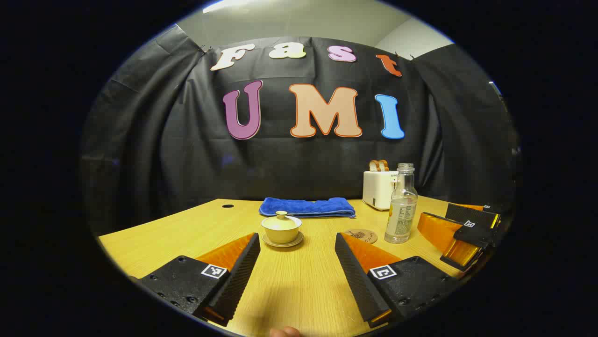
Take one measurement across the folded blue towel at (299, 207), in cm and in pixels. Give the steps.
Physical span ~ 32.1 cm
Edge pixels: (259, 207), (353, 207)
Span in pixels = 353 - 259 = 94 px
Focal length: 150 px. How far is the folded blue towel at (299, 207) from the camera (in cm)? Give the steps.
Distance = focal length * physical span / span in pixels = 150 * 32.1 / 94 = 51.2 cm
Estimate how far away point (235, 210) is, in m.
0.537
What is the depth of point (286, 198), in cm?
70.8
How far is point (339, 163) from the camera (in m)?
0.676
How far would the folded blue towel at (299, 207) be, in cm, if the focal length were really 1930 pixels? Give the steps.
Distance = focal length * physical span / span in pixels = 1930 * 32.1 / 94 = 659.1 cm
